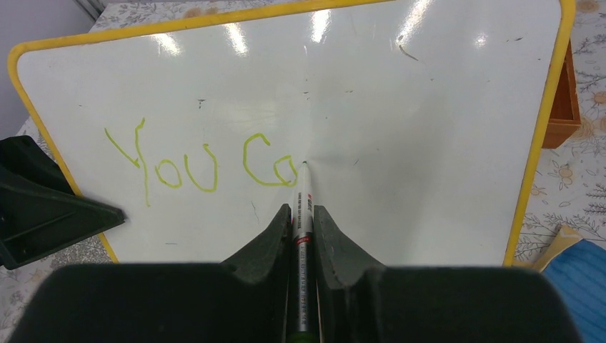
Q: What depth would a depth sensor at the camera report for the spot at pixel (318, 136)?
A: about 20.5 cm
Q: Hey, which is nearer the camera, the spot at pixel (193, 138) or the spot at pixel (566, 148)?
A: the spot at pixel (193, 138)
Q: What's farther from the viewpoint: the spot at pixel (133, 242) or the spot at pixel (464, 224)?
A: the spot at pixel (133, 242)
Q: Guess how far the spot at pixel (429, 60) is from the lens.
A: about 17.5 cm
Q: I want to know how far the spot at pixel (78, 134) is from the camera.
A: about 23.2 cm
